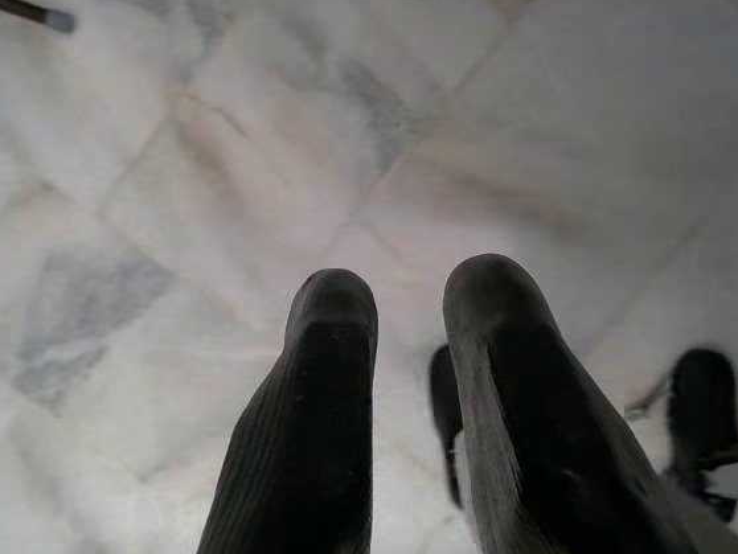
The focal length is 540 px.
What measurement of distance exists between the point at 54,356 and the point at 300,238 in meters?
0.360

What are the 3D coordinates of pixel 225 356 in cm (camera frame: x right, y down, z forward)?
(-18.1, 10.0, 68.5)

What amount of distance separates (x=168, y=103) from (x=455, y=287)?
69.8cm

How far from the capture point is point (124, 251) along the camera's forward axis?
70.0 cm

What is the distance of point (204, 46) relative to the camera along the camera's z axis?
69.3cm

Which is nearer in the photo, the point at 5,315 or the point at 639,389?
the point at 639,389

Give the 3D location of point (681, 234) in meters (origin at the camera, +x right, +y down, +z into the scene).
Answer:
(0.371, -0.050, 0.635)

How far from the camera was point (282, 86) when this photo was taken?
68.2 cm

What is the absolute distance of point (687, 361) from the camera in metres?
0.628

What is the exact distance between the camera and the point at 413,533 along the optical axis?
0.655 meters

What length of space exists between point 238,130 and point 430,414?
428 millimetres

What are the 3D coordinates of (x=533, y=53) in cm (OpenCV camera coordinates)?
(20.1, -27.3, 65.4)

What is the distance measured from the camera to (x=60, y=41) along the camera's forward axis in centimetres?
72.2

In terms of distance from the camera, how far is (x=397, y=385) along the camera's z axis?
66.2 centimetres

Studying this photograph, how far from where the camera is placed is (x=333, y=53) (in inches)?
26.63

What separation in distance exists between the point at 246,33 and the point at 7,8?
300mm

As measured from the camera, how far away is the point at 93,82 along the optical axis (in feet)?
2.335

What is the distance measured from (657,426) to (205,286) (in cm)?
57.3

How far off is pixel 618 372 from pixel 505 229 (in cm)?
21.5
